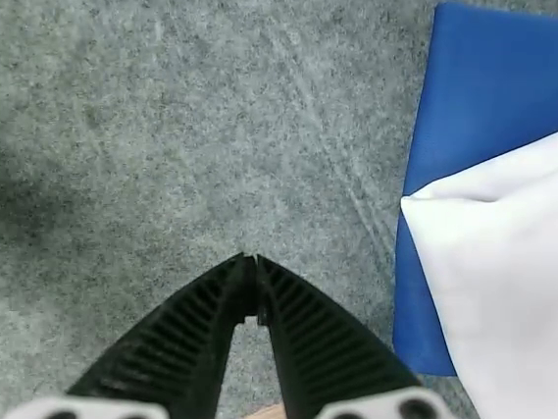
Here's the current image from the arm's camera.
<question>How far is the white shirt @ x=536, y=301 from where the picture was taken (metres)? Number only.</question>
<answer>0.165</answer>
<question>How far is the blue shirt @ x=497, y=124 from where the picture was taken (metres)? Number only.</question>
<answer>0.176</answer>
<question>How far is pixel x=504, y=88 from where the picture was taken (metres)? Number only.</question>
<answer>0.174</answer>
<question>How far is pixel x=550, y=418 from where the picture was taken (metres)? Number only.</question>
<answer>0.186</answer>
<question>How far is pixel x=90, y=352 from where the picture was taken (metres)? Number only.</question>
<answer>0.257</answer>
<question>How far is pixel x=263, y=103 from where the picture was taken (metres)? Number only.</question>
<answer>0.212</answer>
